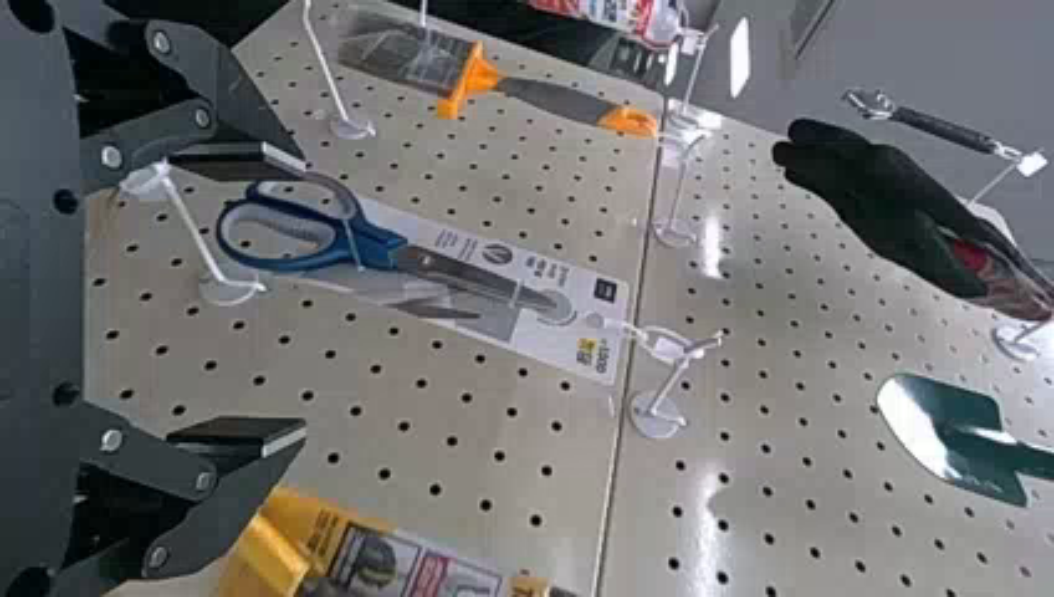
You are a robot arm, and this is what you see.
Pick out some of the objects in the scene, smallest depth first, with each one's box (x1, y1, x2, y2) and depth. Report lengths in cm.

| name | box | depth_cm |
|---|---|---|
| blue-handled scissors | [216, 172, 557, 311] | 26.6 |
| white pegboard hook | [119, 162, 266, 306] | 27.2 |
| white pegboard hook | [584, 313, 723, 440] | 34.5 |
| black glove | [773, 119, 1054, 318] | 35.0 |
| orange-handled putty knife | [338, 25, 659, 137] | 36.9 |
| white pegboard hook | [301, 0, 375, 139] | 44.3 |
| white pegboard hook | [651, 129, 711, 249] | 45.6 |
| white pegboard hook | [992, 318, 1054, 363] | 46.1 |

